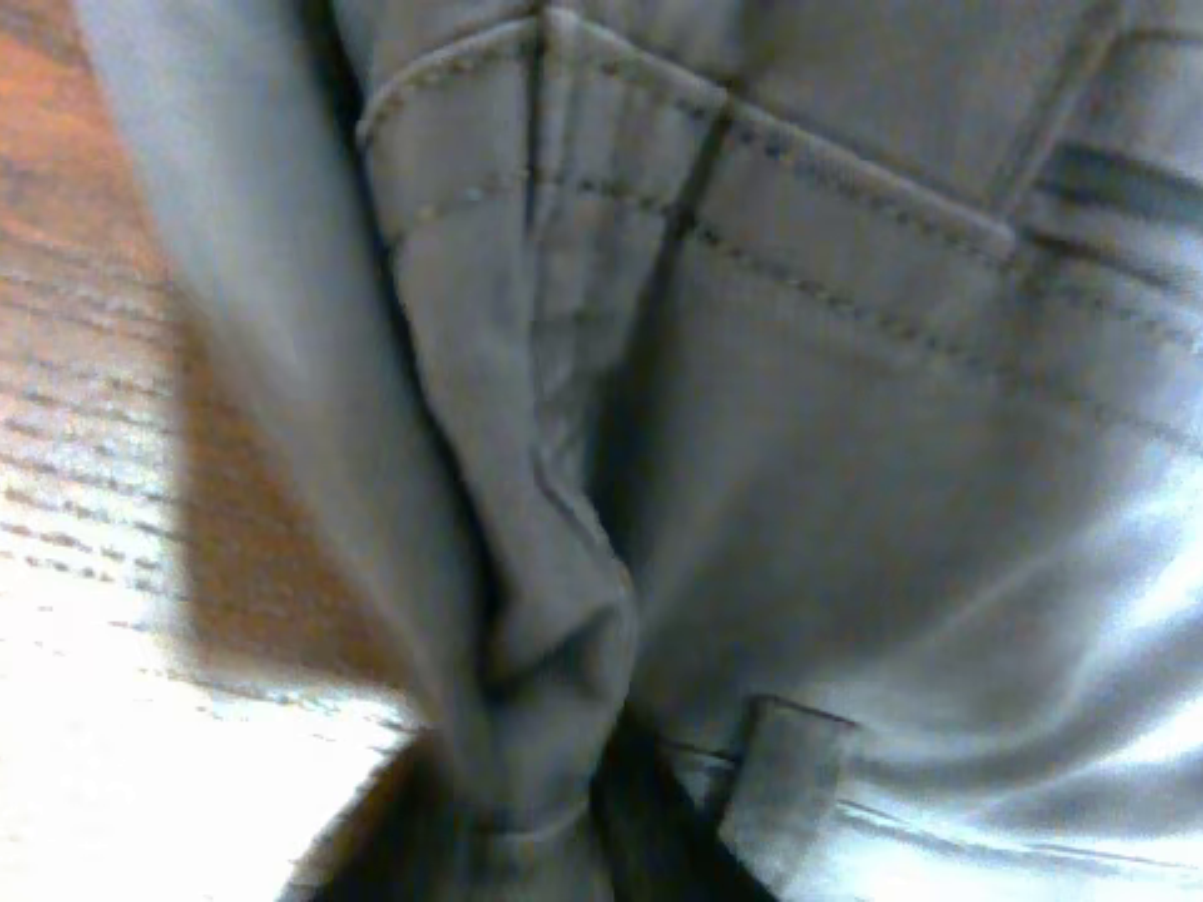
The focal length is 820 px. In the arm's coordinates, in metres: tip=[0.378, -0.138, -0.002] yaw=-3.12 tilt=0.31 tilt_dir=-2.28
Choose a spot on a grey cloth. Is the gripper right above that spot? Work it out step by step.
Grey cloth: pixel (770, 321)
Where the gripper would land: (532, 739)
Error right in the image ~ 0.021 m
Error up in the image ~ 0.050 m
Image right, in the arm's axes = (cos(yaw), sin(yaw)) = (cos(-3.12), sin(-3.12)) = (-1.000, -0.022)
Image up, in the arm's axes = (-sin(yaw), cos(yaw)) = (0.022, -1.000)
Move = error right * image right + error up * image up = 0.021 * (-1.000, -0.022) + 0.050 * (0.022, -1.000) = (-0.020, -0.050) m
Target = tip + move = (0.378, -0.138) + (-0.020, -0.050) = (0.358, -0.188) m
Length of the move = sqrt((-0.020)**2 + (-0.050)**2) = 0.054 m
Lined up (within 0.02 m)? 0.054 >= 0.02, so no
